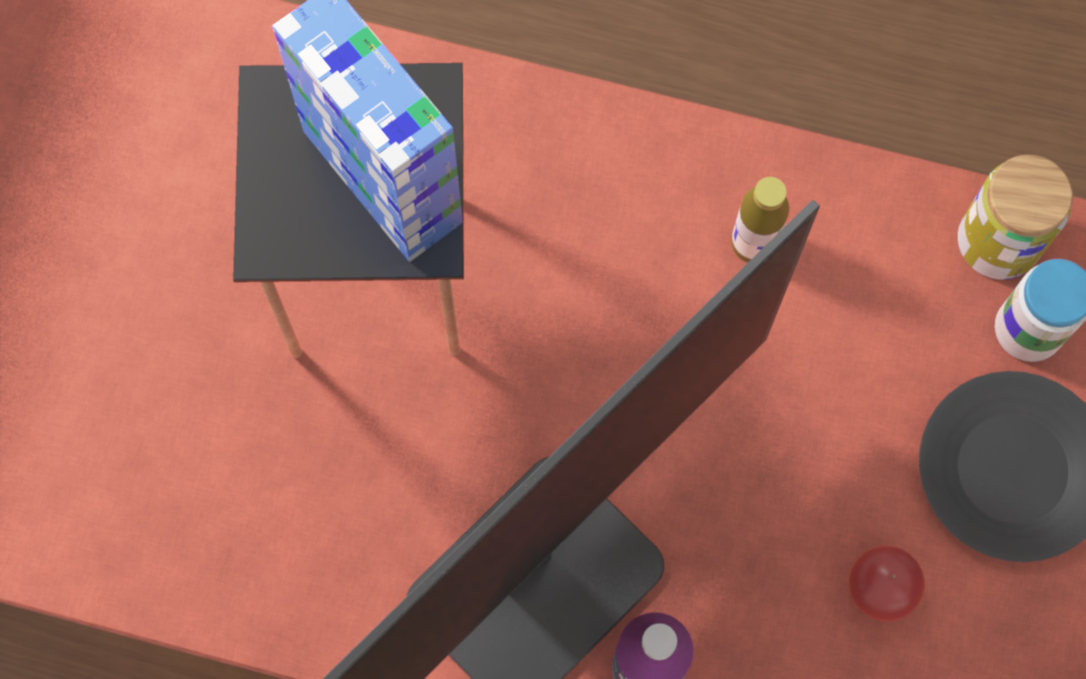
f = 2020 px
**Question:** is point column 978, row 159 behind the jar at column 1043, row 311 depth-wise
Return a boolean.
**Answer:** true

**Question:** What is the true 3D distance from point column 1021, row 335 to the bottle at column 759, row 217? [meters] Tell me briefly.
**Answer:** Around 0.29 m.

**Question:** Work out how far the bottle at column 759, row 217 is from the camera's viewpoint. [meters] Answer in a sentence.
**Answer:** It's 1.97 m away.

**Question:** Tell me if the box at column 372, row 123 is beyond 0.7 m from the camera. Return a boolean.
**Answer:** true

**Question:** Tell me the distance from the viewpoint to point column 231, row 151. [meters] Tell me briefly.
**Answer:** Close to 2.12 m.

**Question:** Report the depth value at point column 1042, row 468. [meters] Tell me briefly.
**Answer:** Close to 2.02 m.

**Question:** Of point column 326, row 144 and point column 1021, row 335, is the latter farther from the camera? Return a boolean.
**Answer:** true

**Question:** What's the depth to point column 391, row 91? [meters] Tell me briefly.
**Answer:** 1.56 m or so.

